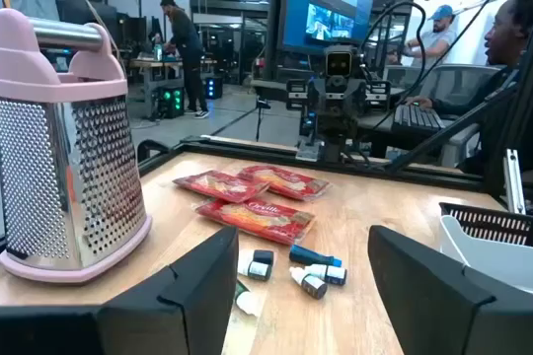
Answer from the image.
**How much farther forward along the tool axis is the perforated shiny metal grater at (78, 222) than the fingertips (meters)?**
0.181 meters

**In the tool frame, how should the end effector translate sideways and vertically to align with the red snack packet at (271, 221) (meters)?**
Left by 0.013 meters, then down by 0.161 meters

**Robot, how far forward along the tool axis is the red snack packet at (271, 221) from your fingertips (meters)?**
0.325 meters

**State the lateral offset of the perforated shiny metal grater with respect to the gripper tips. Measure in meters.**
Left by 0.202 meters

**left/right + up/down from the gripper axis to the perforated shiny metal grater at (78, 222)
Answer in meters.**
Left by 0.202 meters, then down by 0.089 meters

